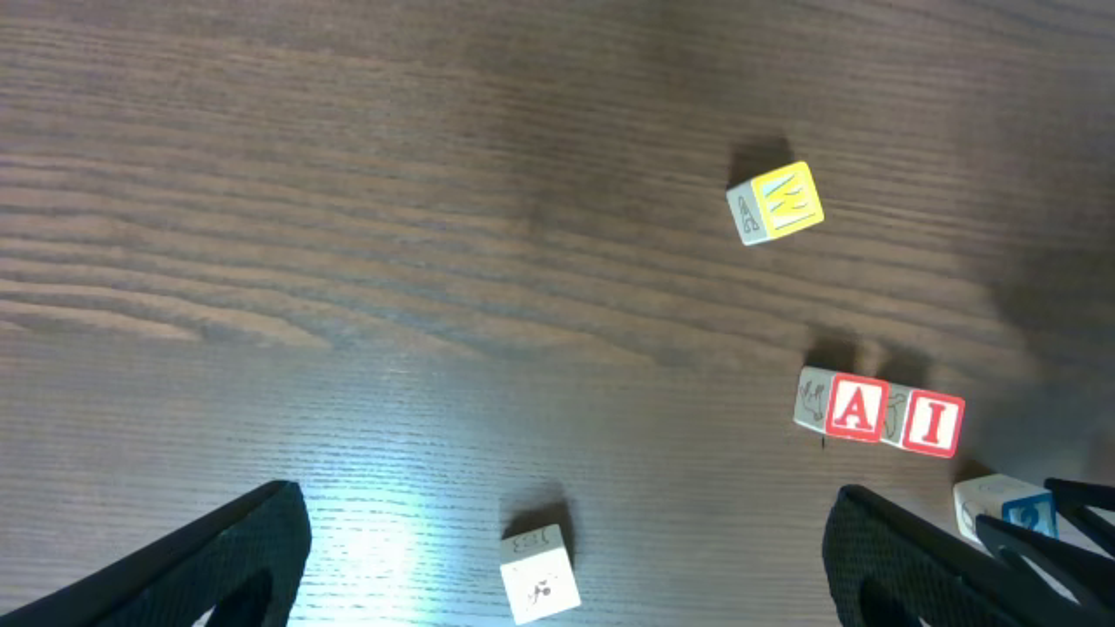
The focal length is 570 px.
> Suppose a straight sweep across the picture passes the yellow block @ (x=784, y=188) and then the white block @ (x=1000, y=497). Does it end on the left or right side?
Right
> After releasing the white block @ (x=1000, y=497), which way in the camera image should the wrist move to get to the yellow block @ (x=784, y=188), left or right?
Left
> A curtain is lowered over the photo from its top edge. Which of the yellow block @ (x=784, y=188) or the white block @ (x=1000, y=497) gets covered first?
The yellow block
